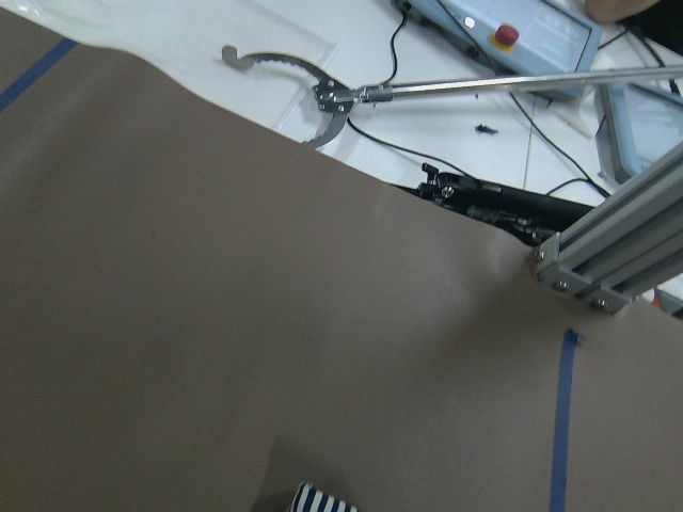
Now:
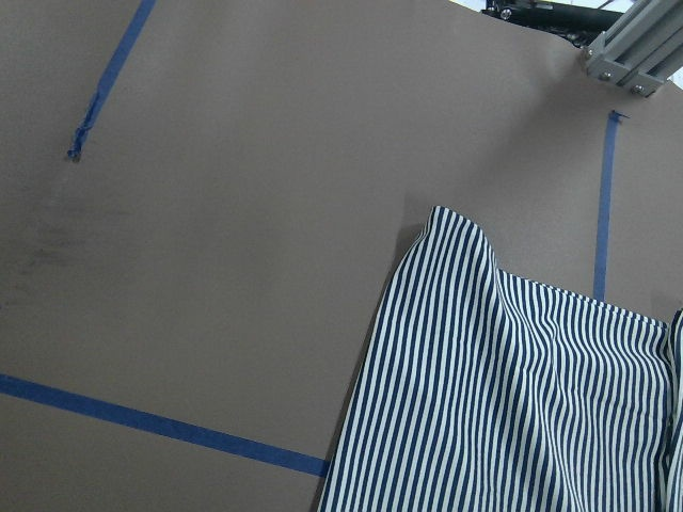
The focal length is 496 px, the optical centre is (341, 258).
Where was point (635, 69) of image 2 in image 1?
[597, 283]
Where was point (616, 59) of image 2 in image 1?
[573, 268]
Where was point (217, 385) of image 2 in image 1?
out of view
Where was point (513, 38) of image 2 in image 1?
[449, 228]
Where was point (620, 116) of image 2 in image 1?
[579, 338]
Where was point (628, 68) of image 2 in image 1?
[588, 281]
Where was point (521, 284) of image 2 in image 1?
out of view
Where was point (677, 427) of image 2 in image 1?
out of view
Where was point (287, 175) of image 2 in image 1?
[93, 407]
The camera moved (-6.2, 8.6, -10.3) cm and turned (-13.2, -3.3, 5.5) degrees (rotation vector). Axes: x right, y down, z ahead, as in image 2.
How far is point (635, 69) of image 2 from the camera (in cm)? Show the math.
In image 1: (597, 283)
Lens distortion: small
Corrected for the turn = (597, 283) rotated by (13.2, 3.3, -5.5) degrees = (636, 139)
Parallax in y = 139 - 69 = 70 px
Pixels from centre = 139 - 258 = -119 px
Depth = (focal length * move down - pixels from centre * move ahead) / parallax = (496 * 8.6 - (-119) * (-10.3)) / 70 = (4265.6 - 1225.7) / 70 = 3039.9 / 70 = 43.4 cm
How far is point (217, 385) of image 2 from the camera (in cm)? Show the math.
In image 1: out of view, so can't triangulate
Estimated depth ≈ 30.8 cm
